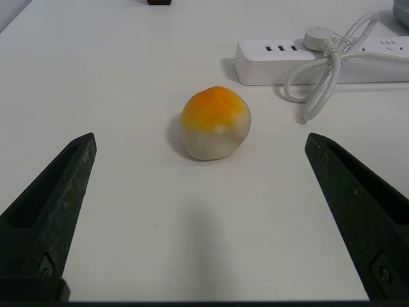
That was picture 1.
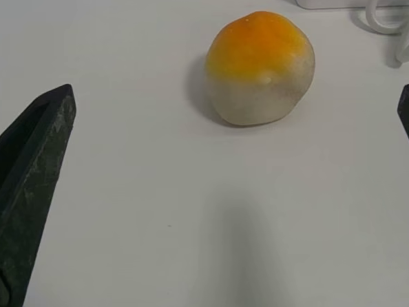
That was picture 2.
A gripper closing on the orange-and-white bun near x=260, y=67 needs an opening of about 55 mm.
